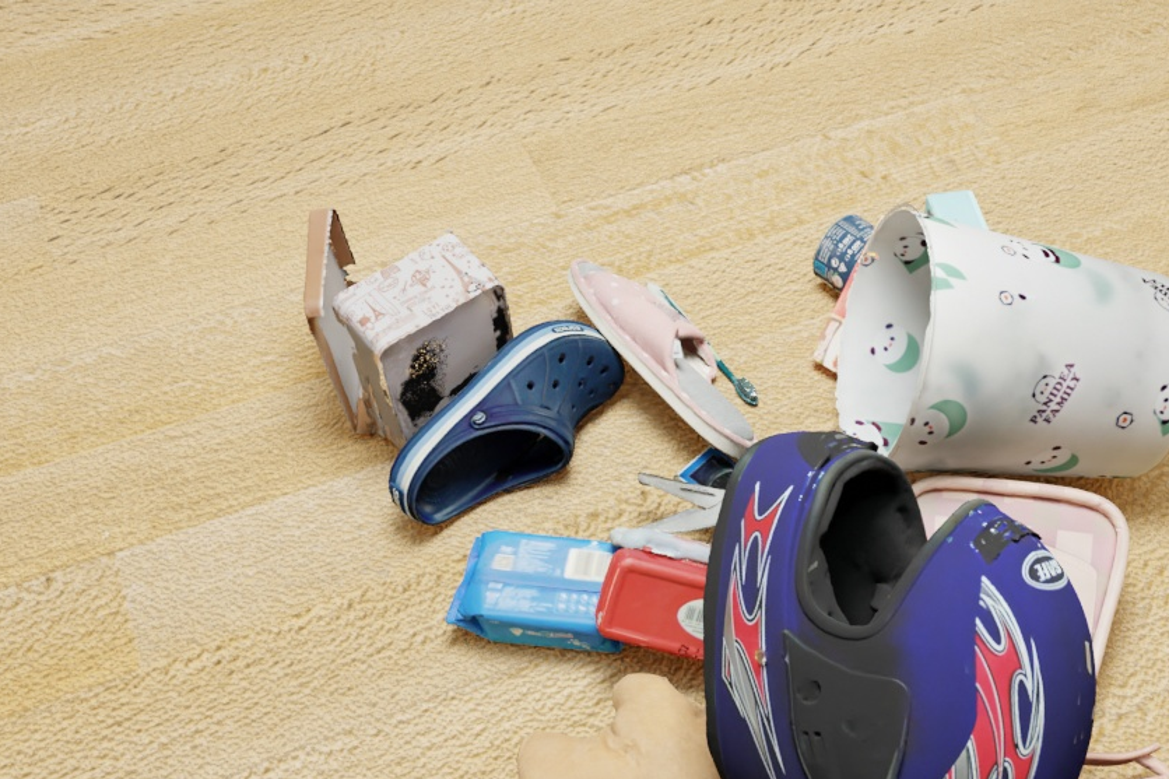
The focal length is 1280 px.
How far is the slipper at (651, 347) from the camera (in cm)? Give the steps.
Opposite edges: (575, 261), (754, 439)
Real size parallel to the image plane ≈ 23.7 cm
Apparent size = sqrt((754 - 575)^2 + (439 - 261)^2) = 252 px
Distance = focal length * real size / apparent size = 1280 * 23.7 / 252 = 120.4 cm
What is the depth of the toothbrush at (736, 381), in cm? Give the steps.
Opposite edges: (646, 284), (758, 404)
Real size parallel to the image plane ≈ 16.2 cm
Apparent size = sqrt((758 - 646)^2 + (404 - 284)^2) = 164 px
Distance = focal length * real size / apparent size = 1280 * 16.2 / 164 = 126.4 cm
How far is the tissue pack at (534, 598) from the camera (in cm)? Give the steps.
Opposite edges: (450, 624), (611, 640)
Real size parallel to the image plane ≈ 13.6 cm
Apparent size = sqrt((611 - 450)^2 + (640 - 624)^2) = 162 px
Distance = focal length * real size / apparent size = 1280 * 13.6 / 162 = 107.5 cm
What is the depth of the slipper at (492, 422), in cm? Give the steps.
Opposite edges: (409, 516), (601, 333)
Real size parallel to the image plane ≈ 23.5 cm
Apparent size = sqrt((601 - 409)^2 + (516 - 333)^2) = 265 px
Distance = focal length * real size / apparent size = 1280 * 23.5 / 265 = 113.5 cm
